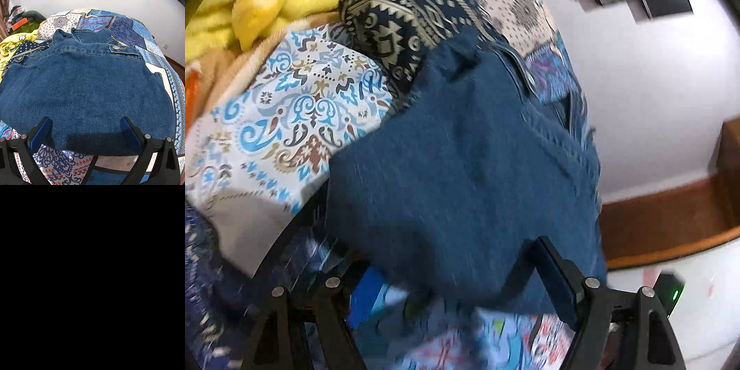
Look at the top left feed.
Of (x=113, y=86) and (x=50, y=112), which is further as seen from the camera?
(x=113, y=86)

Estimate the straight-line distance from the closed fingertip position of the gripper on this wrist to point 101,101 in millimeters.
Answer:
35

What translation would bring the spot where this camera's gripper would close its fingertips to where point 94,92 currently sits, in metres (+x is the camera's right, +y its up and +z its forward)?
(0.013, 0.039, 0.011)

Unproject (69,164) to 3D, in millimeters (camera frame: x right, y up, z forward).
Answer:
(-30, -102, 89)

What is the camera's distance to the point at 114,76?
158 mm

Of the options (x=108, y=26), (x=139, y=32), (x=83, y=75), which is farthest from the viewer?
(x=139, y=32)

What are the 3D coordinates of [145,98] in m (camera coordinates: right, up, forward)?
(0.096, -0.010, 0.137)

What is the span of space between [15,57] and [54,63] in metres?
0.279

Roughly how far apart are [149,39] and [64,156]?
63.5 cm

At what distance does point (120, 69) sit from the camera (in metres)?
0.166

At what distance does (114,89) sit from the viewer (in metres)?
0.145

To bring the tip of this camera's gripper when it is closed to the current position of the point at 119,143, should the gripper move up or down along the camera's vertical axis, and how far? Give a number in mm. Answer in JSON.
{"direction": "down", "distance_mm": 27}

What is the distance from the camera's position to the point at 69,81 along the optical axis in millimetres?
145

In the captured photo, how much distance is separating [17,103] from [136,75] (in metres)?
0.236

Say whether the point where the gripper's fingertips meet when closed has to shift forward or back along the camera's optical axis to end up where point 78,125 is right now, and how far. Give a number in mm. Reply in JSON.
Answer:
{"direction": "back", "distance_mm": 19}

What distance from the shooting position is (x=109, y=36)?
193 millimetres

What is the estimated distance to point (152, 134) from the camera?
103mm

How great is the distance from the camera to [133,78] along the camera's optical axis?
0.158 metres

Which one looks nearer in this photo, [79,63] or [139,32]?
[79,63]

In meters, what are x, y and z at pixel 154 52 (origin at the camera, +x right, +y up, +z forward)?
(0.310, 0.198, 0.319)

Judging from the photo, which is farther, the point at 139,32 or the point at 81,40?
the point at 139,32

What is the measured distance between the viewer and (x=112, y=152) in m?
0.096

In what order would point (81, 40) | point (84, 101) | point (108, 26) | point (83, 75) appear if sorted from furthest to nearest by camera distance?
point (108, 26) → point (81, 40) → point (83, 75) → point (84, 101)

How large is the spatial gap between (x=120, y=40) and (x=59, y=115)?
0.357m

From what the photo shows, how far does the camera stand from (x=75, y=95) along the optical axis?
0.133 meters

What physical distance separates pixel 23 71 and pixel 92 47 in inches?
7.35

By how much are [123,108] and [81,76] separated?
0.088 meters
